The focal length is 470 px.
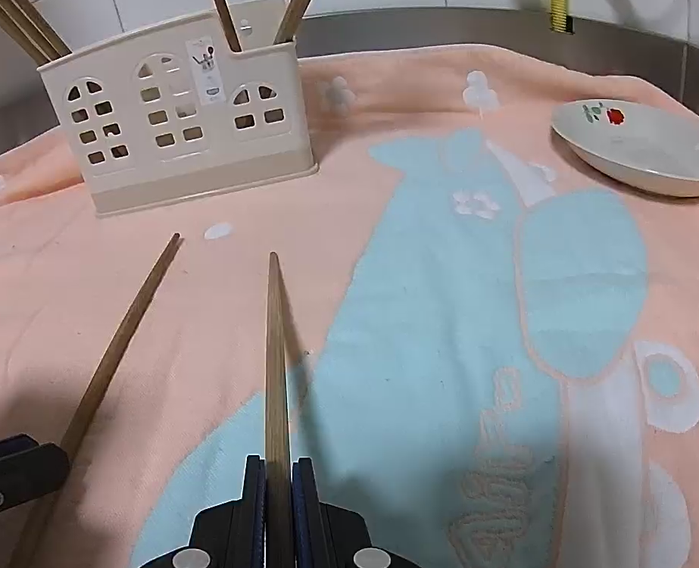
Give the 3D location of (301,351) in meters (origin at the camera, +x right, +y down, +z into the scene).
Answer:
(-0.021, 0.030, 0.206)

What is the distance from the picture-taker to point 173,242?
0.948 ft

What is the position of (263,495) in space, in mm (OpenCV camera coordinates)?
(-19, 48, 96)

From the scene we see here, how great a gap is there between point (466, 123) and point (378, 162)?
4.83 inches

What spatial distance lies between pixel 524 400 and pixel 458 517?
58 millimetres

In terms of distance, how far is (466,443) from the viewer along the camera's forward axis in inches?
6.32

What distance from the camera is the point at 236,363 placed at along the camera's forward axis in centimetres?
20.2

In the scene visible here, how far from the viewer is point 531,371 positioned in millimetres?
184

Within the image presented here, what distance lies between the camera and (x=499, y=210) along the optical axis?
0.969 ft

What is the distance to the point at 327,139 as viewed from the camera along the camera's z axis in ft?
1.379

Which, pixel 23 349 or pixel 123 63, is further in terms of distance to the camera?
pixel 123 63

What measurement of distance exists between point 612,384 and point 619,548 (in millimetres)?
73

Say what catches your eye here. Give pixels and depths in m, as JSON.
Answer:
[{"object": "white dish", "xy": [653, 173], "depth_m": 0.280}, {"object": "holder", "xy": [198, 173], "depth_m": 0.341}]

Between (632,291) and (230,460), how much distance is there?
21.7 cm

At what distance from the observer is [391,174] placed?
0.351 metres

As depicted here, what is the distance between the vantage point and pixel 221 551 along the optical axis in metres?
0.073

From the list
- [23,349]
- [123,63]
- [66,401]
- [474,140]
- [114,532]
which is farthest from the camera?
[474,140]

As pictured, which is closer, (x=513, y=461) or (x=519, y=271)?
(x=513, y=461)
